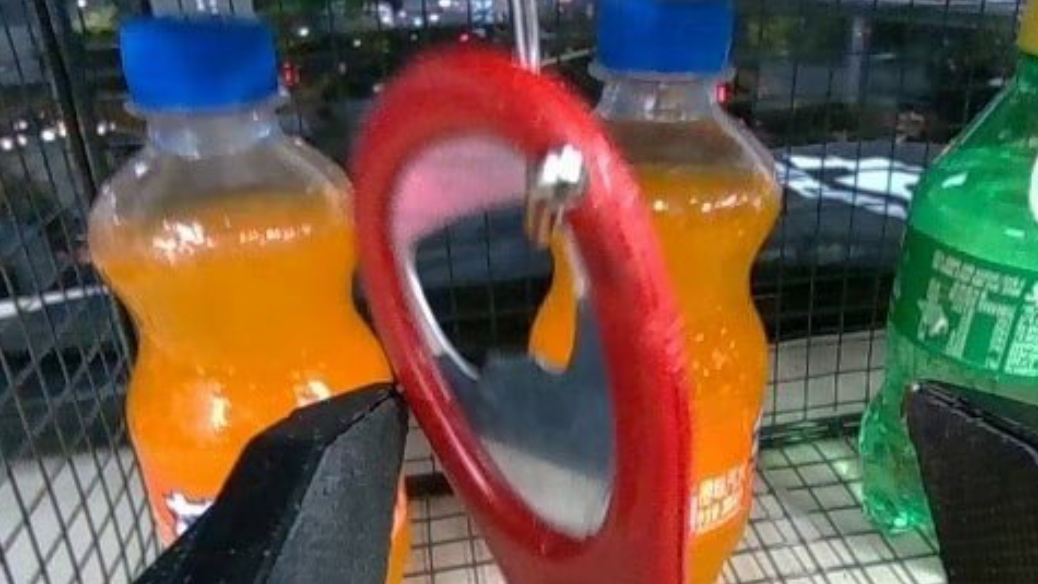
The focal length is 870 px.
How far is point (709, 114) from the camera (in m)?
0.200
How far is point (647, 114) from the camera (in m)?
0.196
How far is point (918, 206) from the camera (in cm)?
24.5
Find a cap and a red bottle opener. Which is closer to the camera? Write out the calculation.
Cap: at (184, 62), depth ≈ 16.9 cm
Red bottle opener: at (608, 543), depth ≈ 7.4 cm
Depths: 7.4 < 16.9
Answer: red bottle opener
